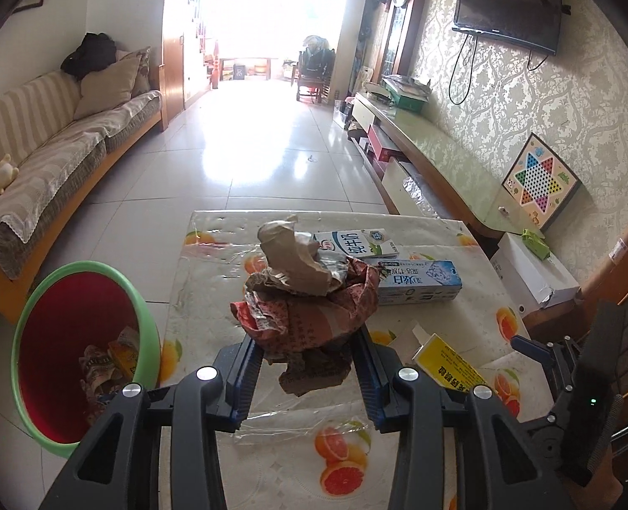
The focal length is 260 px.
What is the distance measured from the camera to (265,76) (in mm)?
3659

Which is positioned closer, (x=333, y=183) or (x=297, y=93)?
(x=333, y=183)

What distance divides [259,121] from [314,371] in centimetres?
226.6

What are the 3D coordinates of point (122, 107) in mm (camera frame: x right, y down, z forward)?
(-1164, -919, 1056)

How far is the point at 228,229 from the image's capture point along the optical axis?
0.37 meters

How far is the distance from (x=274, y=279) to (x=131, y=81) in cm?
198.8

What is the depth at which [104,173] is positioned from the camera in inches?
38.23

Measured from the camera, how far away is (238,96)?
2.62 m

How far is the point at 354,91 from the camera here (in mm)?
2521

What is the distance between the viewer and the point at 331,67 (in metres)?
2.40

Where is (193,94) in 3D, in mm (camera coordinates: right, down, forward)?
(-1372, -1872, 2319)

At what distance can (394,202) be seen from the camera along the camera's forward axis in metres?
1.16

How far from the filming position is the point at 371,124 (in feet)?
4.46

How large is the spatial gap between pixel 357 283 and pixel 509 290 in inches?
28.65

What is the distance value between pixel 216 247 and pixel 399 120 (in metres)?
1.24

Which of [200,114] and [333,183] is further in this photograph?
[200,114]

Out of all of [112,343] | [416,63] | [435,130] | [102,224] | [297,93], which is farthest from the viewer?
[297,93]

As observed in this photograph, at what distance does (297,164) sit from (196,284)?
51.57 inches

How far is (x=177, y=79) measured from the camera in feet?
5.75

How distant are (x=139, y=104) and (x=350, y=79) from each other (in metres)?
2.30

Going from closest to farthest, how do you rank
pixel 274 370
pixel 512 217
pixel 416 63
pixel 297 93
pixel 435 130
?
pixel 274 370
pixel 512 217
pixel 435 130
pixel 416 63
pixel 297 93

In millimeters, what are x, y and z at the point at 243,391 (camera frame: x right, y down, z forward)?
(-23, 44, 73)

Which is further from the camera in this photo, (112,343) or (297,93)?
(297,93)
